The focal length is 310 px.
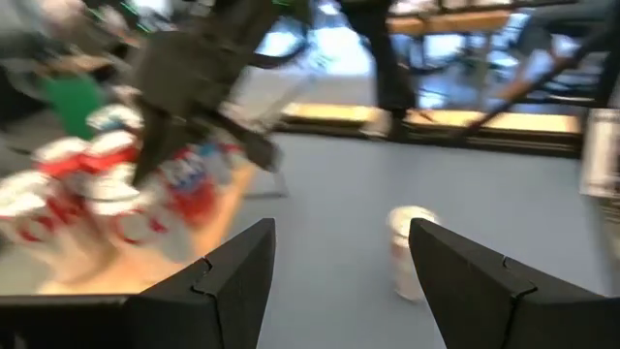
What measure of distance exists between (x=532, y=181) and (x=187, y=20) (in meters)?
0.650

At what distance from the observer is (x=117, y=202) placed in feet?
0.993

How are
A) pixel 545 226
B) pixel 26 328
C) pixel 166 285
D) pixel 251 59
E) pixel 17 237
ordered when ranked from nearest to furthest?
pixel 26 328 → pixel 166 285 → pixel 251 59 → pixel 17 237 → pixel 545 226

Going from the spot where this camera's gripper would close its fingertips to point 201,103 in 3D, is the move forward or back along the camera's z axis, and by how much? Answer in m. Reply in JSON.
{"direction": "forward", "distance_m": 0.128}

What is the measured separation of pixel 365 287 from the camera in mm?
473

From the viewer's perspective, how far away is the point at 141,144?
0.245 m

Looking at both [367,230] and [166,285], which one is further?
[367,230]

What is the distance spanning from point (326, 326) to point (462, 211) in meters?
0.319

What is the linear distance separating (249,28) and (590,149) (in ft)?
2.310

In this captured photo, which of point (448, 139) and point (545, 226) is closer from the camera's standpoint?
point (545, 226)

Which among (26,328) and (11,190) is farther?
(11,190)

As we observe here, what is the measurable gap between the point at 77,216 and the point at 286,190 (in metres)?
0.413

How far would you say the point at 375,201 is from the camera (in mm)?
627

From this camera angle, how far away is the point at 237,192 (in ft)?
1.587

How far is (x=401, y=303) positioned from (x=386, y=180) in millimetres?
290

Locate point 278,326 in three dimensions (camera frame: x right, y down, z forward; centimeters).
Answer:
(-4.9, 21.1, 44.4)

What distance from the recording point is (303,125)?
88.8 centimetres

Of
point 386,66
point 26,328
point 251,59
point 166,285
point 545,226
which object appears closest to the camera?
point 26,328

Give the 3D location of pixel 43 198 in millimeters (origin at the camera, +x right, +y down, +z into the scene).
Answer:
(-265, 20, 305)

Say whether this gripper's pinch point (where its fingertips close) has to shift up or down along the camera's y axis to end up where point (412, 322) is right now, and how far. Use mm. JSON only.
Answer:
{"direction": "down", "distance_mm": 175}

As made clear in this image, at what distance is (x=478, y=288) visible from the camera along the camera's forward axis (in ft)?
0.225

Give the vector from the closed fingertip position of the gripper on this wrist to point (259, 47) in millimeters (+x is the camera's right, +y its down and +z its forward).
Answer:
(-51, -118, 129)

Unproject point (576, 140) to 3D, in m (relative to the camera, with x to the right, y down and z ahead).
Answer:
(0.549, -0.078, 0.645)

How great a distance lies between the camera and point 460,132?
2.381 feet

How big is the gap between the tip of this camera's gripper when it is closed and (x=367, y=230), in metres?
0.472

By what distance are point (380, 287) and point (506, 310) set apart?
43.7 cm

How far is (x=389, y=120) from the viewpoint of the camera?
0.799 metres
